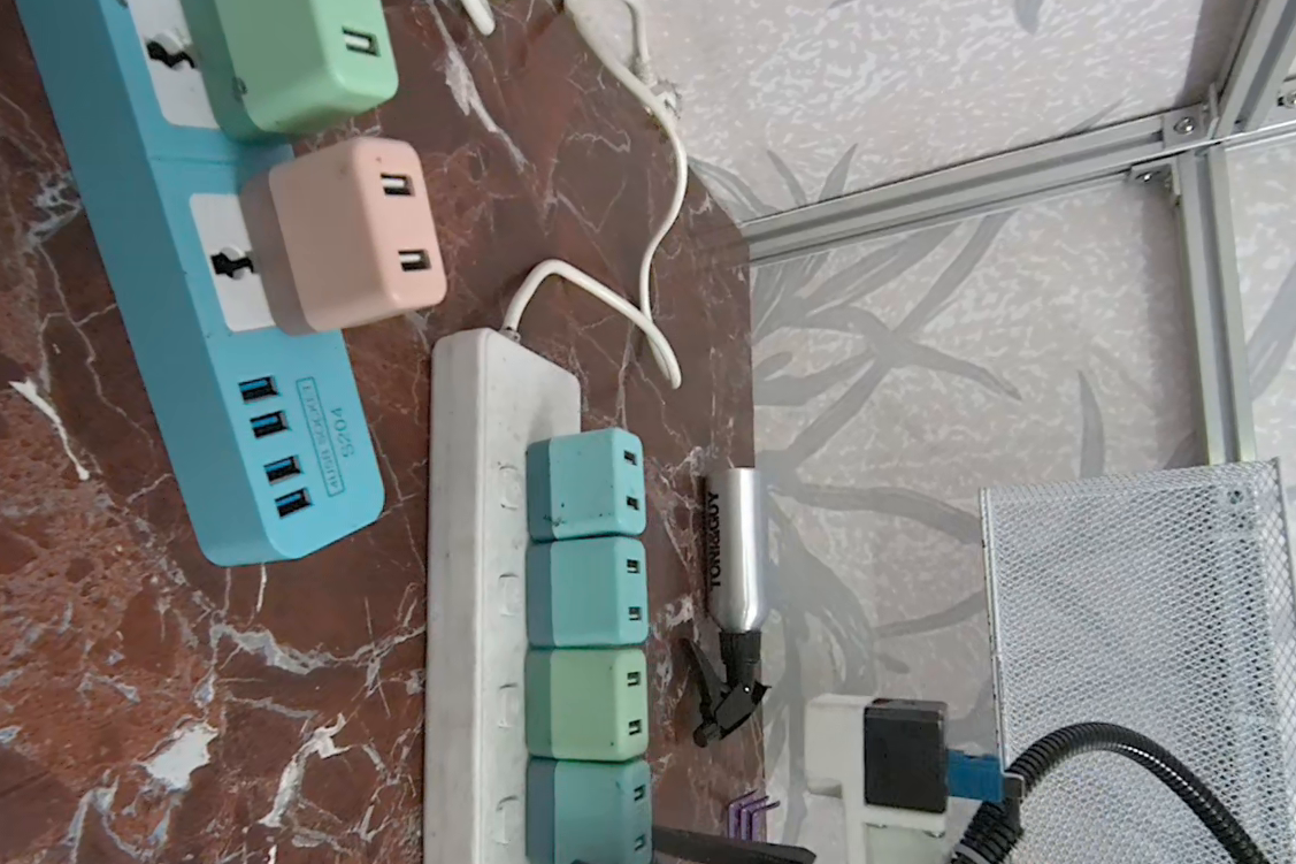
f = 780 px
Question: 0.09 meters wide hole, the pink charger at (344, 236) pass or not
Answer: yes

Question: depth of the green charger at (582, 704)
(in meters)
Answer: That's 0.313 meters.

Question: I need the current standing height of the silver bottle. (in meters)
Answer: It stands 0.040 meters high.

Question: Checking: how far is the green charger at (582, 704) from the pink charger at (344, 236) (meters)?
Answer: Estimated: 0.185 meters.

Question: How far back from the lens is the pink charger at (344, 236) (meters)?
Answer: That's 0.203 meters.

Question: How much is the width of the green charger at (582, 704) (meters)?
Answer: About 0.050 meters.

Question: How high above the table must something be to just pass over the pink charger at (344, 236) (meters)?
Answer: Its top is 0.078 meters up.

